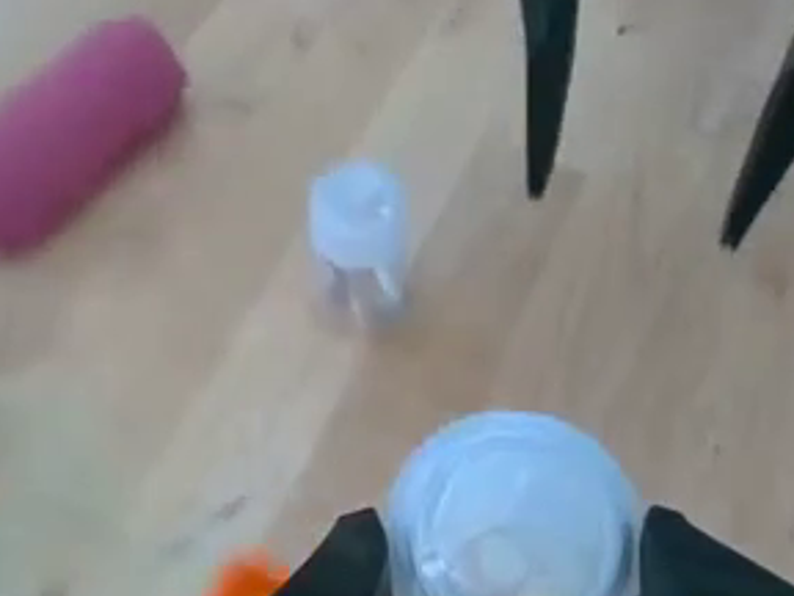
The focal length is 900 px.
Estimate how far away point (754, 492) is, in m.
0.320
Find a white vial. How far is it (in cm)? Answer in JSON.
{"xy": [357, 202], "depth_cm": 29.2}
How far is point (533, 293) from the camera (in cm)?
35.2
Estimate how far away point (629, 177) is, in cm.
38.4
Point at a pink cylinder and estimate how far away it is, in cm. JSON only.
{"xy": [31, 158], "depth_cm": 32.7}
